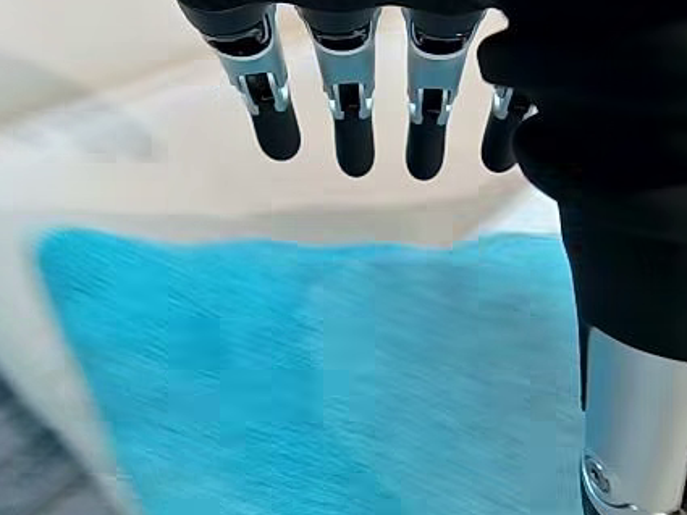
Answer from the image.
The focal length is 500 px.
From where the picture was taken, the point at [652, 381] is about 61 millimeters away.
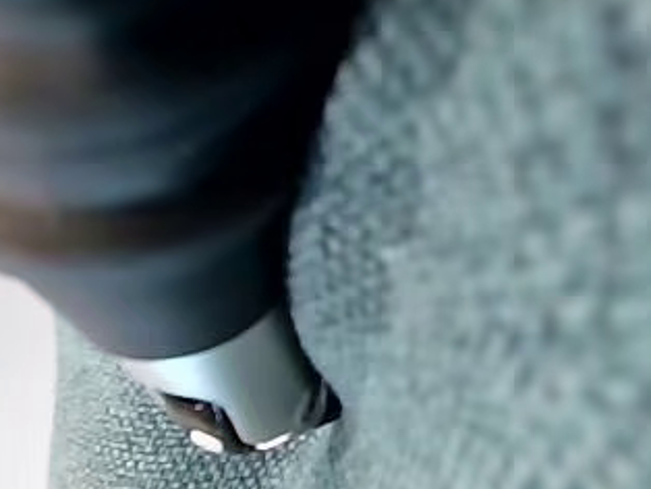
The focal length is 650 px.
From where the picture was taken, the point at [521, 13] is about 48 millimeters away.
